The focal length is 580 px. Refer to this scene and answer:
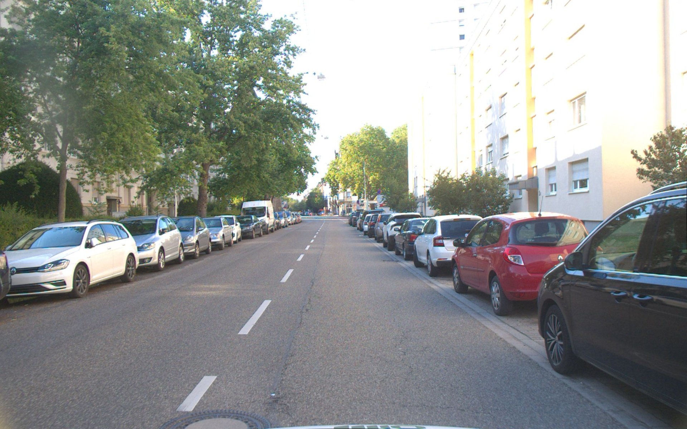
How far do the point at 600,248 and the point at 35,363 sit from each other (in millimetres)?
5831

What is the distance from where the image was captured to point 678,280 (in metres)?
3.87

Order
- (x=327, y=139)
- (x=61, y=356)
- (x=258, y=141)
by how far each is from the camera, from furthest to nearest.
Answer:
(x=327, y=139), (x=258, y=141), (x=61, y=356)

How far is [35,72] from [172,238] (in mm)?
8192

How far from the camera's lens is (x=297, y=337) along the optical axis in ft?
24.9

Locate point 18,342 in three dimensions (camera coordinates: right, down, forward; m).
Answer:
(-4.29, 1.63, 7.49)

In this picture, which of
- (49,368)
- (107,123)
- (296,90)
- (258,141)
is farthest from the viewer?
(296,90)

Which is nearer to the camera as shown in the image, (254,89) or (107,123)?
(107,123)

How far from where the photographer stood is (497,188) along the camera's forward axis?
35.8m

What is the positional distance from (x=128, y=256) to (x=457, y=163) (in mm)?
49851

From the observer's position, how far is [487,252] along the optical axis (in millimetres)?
9537

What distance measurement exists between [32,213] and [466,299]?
21372 millimetres

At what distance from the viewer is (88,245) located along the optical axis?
11.8 meters

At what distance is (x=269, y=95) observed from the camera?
5011cm

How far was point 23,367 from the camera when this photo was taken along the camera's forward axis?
6079 mm

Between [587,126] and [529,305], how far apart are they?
18.3 metres

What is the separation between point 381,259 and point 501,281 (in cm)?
1190

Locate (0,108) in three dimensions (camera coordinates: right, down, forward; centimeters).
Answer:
(-1159, -325, 1924)

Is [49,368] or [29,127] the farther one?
[29,127]

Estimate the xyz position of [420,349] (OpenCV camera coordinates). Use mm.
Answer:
(839, 1566, 6829)

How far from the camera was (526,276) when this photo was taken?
8.40 meters

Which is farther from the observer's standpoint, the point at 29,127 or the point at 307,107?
the point at 307,107

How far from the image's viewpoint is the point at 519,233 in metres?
8.68
